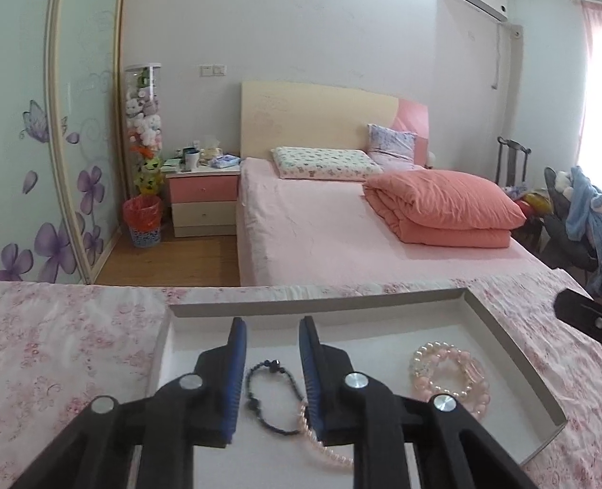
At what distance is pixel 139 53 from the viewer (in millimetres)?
1476

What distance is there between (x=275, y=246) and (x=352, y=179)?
900 mm

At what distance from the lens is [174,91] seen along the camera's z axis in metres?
1.684

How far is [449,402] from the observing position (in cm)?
6.4

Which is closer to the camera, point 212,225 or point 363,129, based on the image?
point 212,225

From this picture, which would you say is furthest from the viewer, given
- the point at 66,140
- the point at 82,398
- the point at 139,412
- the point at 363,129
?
the point at 363,129

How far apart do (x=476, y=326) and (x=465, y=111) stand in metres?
2.688

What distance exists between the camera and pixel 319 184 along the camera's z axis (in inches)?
63.60

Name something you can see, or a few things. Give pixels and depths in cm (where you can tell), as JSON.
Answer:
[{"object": "dark bead bracelet", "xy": [274, 396]}, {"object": "thin pale-pink pearl strand", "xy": [338, 459]}, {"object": "desk", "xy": [11, 373]}, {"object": "shallow white tray", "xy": [508, 344], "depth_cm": 23.2}]

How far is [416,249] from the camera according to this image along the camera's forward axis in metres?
1.117

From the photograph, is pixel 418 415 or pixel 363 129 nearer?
pixel 418 415

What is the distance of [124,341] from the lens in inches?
8.96

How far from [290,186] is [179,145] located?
3.080ft

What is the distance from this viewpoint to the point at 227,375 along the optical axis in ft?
0.253

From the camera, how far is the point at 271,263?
3.052ft

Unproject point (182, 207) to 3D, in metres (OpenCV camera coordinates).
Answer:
(-0.747, -0.241, 1.748)

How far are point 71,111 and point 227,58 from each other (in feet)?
3.585

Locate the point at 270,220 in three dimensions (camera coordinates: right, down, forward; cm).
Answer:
(-12.2, -9.9, 119.0)
